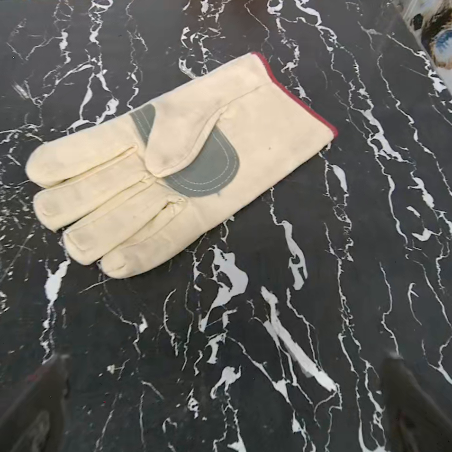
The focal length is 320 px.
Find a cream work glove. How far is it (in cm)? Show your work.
Pixel: (178, 165)
Opposite edges: (48, 228), (312, 110)
Size in pixels = √((312 - 48)² + (228 - 110)²) = 289 px
Actual size ≈ 25.0 cm
Depth = focal length · actual size / size in pixels = 320 · 25.0 / 289 = 27.7 cm
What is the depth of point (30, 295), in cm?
22.7
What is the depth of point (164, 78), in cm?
34.0
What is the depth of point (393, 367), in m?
0.094
